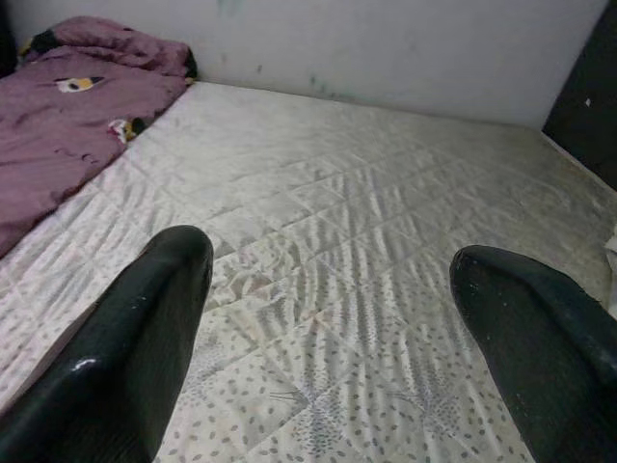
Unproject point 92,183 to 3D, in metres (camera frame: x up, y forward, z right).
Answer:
(0.092, 0.750, -0.420)

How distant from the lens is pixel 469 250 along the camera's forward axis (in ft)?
0.322

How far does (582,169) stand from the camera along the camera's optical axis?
44.99 inches

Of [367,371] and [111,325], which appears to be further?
[367,371]

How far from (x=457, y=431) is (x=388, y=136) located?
0.860 meters

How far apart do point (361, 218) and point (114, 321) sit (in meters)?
0.724

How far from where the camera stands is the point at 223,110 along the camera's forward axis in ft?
3.672

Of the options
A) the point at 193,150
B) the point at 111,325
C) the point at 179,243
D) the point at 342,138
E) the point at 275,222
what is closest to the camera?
the point at 111,325

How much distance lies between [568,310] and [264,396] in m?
0.435

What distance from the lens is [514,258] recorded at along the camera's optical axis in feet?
0.278

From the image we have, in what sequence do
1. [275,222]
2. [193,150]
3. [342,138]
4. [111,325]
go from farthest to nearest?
[342,138] → [193,150] → [275,222] → [111,325]

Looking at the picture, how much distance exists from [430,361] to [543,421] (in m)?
0.486

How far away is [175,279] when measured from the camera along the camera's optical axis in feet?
0.251

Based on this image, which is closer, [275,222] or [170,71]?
[275,222]

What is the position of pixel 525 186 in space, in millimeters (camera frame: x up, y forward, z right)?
(116, 1005, 551)

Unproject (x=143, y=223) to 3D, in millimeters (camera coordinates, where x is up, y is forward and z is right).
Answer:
(14, 674, -289)

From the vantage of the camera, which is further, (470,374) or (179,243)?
(470,374)

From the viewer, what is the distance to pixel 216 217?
71.4cm

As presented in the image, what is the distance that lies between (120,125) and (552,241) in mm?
977

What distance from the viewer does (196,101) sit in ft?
3.748

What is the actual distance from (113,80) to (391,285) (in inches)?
38.03

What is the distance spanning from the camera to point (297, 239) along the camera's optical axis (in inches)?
27.25

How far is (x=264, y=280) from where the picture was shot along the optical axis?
0.603 meters
